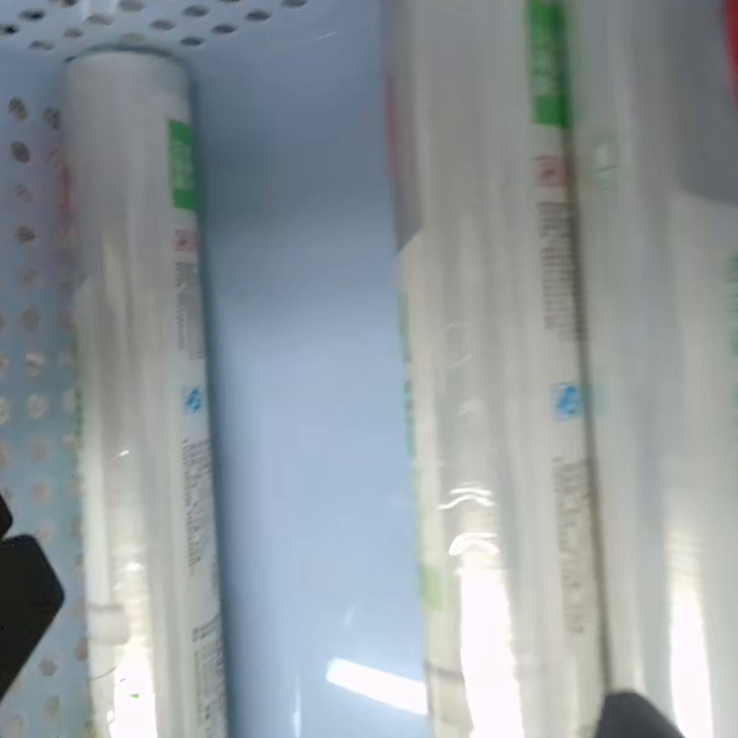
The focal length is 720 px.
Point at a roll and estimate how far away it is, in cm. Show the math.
Pixel: (474, 26)
Endpoints: (414, 454), (587, 443)
Apparent size = √((587 - 414)² + (454 - 443)²) = 173 px
Physical size ≈ 4.2 cm
Distance = focal length × physical size / apparent size = 720 × 4.2 / 173 = 17.5 cm
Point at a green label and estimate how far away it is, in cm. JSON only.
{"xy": [180, 129], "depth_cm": 26.0}
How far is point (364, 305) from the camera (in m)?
0.24
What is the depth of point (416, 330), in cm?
19.0
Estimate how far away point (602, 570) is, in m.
0.18
